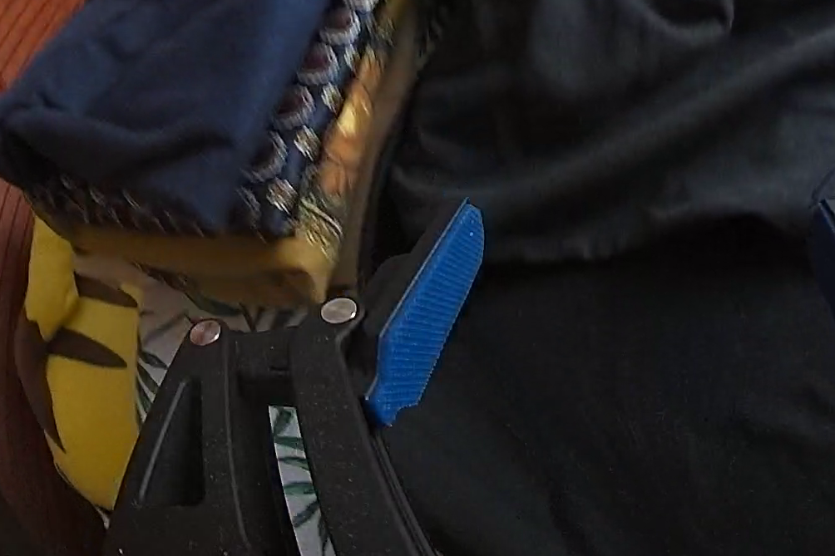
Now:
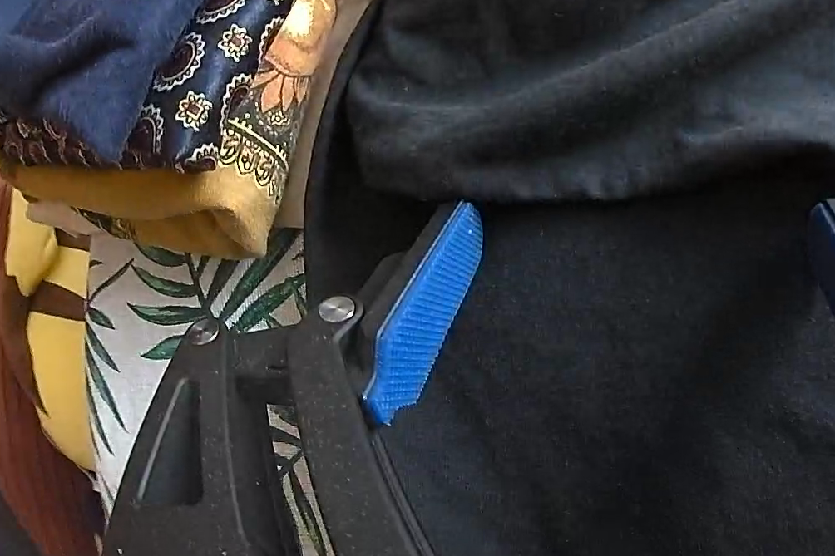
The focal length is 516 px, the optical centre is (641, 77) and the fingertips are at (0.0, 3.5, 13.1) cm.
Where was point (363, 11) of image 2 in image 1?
[395, 111]
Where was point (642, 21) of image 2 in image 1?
[620, 119]
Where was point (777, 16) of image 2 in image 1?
[726, 111]
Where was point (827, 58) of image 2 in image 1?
[766, 143]
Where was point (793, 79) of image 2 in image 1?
[738, 162]
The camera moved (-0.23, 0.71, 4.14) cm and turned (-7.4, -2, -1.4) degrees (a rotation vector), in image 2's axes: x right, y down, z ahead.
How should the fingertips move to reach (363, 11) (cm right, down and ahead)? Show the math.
Match in image 1: (395, 111)
Lens distortion: too large to triangulate
Depth by eye: about 14.4 cm
Right of the camera: about -8.7 cm
Down from the camera: about -2.1 cm
From the fingertips = (right, down, depth) - fingertips = (-8.7, -2.1, 14.4) - (0.0, 3.5, 13.1) = (-8.7, -5.6, 1.3) cm
Is that point where the fingertips would close? no
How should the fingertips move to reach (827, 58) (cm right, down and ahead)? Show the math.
Match in image 1: (766, 143)
Lens distortion: too large to triangulate
Depth by eye: about 14.6 cm
Right of the camera: about 5.5 cm
Down from the camera: about -0.6 cm
From the fingertips = (right, down, depth) - fingertips = (5.5, -0.6, 14.6) - (0.0, 3.5, 13.1) = (5.5, -4.1, 1.5) cm
Is that point where the fingertips would close? no
